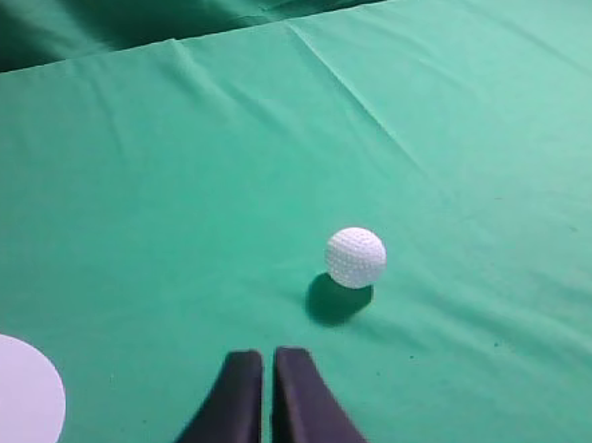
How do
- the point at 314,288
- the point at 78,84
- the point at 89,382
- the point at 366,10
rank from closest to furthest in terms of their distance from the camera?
the point at 89,382
the point at 314,288
the point at 78,84
the point at 366,10

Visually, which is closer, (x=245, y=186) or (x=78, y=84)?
(x=245, y=186)

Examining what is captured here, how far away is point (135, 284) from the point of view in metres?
0.45

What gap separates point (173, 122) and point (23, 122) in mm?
139

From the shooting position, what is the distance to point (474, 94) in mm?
632

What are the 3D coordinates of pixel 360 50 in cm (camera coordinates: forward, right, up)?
(70.2, 6.8, 18.1)

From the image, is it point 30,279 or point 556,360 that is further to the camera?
point 30,279

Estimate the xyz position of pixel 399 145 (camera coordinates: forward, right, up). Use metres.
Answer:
(0.571, 0.089, 0.065)

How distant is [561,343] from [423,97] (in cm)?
29.4

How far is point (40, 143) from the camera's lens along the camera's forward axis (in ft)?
1.87

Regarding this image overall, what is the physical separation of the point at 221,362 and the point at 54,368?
0.10 metres

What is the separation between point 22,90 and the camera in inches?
25.14

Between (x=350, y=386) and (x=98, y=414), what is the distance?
0.15 m

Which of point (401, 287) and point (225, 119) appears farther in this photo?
point (225, 119)

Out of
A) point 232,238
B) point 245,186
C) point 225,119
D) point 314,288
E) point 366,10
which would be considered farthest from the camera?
point 366,10

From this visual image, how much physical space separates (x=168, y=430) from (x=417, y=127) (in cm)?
35.0

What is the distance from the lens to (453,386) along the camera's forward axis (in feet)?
1.27

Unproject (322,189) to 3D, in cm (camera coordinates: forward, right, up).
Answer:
(52.5, 2.1, 2.6)

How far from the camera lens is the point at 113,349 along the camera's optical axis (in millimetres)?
404

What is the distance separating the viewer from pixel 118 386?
15.11 inches

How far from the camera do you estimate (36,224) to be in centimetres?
49.1

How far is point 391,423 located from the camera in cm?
36.9

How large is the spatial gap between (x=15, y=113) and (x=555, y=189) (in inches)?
18.75
